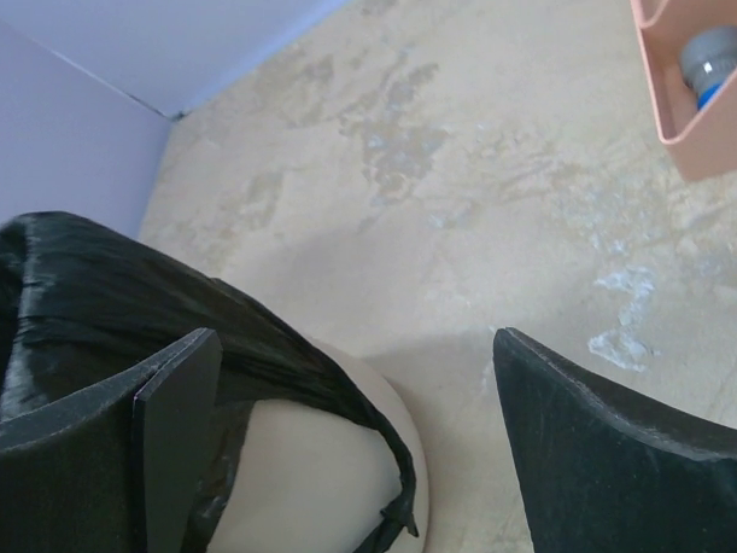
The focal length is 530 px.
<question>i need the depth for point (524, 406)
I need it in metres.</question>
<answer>0.124</answer>
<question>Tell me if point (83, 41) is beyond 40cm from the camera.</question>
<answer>Yes</answer>
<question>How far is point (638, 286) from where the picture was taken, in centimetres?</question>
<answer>29.1</answer>
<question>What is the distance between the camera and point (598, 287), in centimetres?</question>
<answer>30.6</answer>
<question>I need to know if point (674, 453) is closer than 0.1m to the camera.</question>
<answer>Yes</answer>
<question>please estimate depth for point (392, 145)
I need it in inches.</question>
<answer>19.1</answer>
